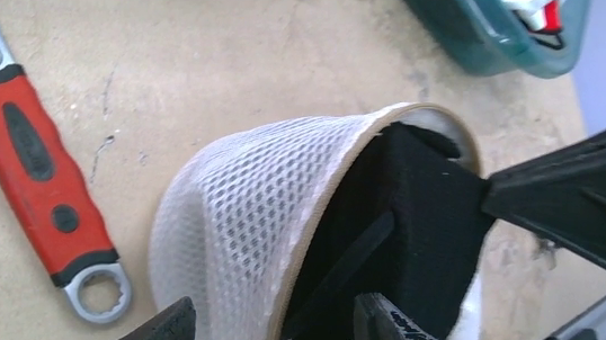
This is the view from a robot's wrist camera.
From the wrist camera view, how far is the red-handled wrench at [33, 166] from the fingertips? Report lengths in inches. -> 6.2
